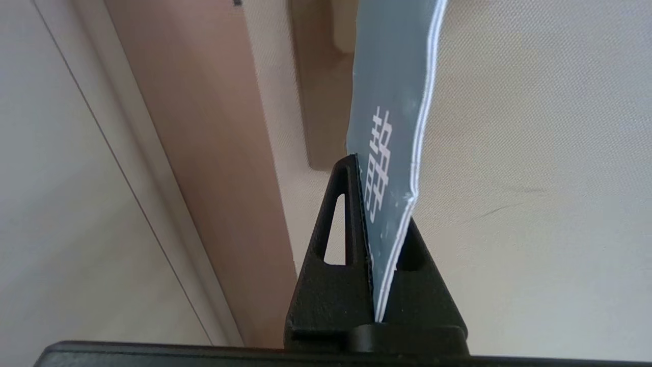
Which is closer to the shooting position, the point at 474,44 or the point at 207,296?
the point at 474,44

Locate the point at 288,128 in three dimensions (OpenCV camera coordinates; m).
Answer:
(-0.028, -0.040, 0.231)

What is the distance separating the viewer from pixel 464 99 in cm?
19.0

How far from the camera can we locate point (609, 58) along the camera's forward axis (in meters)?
0.15

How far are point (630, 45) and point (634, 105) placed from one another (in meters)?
0.03

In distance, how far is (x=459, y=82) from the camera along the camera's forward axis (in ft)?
0.61

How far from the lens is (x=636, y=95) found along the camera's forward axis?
0.516 ft

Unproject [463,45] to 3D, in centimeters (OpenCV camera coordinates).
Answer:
(7.2, -7.4, 17.4)

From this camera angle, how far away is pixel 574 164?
0.613ft

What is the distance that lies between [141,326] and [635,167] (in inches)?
26.28

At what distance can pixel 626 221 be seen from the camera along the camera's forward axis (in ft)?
0.64

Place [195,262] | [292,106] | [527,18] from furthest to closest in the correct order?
1. [195,262]
2. [292,106]
3. [527,18]

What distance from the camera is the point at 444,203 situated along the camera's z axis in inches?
9.23

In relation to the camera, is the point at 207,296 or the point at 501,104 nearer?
the point at 501,104

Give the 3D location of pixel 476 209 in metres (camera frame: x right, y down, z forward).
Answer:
(0.102, 0.017, 0.227)

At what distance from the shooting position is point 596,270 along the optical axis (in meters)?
0.22

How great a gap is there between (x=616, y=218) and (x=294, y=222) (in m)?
0.22

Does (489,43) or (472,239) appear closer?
(489,43)

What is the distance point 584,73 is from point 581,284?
0.501ft

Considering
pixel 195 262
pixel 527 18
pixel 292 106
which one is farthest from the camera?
pixel 195 262

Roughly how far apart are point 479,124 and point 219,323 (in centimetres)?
74.1

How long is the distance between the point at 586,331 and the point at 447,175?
175mm

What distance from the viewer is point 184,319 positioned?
646mm
